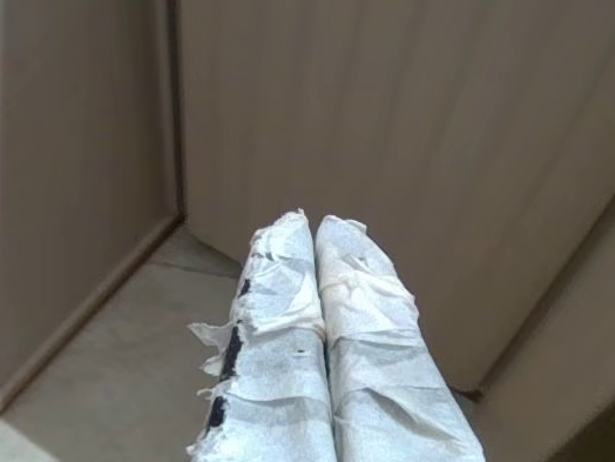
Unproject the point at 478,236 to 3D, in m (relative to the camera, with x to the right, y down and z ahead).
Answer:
(0.155, 0.007, 0.715)

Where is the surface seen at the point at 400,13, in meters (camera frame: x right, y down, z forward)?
(0.068, -0.160, 0.588)

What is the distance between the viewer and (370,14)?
603mm

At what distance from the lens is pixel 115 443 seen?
2.864ft

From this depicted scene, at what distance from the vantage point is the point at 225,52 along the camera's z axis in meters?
0.715

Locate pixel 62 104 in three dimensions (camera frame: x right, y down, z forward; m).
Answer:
(-0.232, -0.119, 0.712)

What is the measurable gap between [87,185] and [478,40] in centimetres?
45.0

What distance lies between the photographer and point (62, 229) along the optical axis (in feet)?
2.683

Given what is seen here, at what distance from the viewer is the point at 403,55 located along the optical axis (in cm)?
61.2

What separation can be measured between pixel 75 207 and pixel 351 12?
384 mm

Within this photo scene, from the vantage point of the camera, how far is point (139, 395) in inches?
35.96

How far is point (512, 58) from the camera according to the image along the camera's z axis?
564mm

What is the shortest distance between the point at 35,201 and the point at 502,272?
46.1cm

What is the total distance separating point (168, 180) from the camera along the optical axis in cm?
99.3

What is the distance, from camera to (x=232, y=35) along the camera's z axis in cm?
69.7

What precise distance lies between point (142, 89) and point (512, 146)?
1.335 feet
